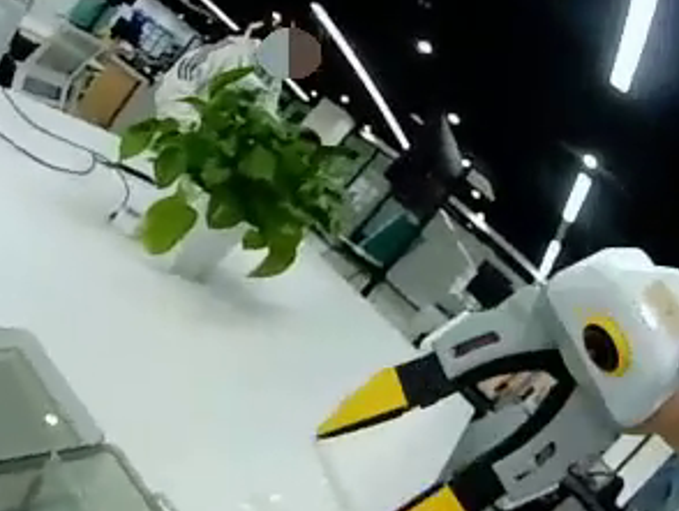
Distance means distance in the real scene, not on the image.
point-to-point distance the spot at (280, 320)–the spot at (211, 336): 28.5cm
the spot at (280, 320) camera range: 88.4cm
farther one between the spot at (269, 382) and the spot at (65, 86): the spot at (65, 86)
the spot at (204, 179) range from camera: 64.5cm
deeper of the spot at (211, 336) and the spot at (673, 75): the spot at (673, 75)
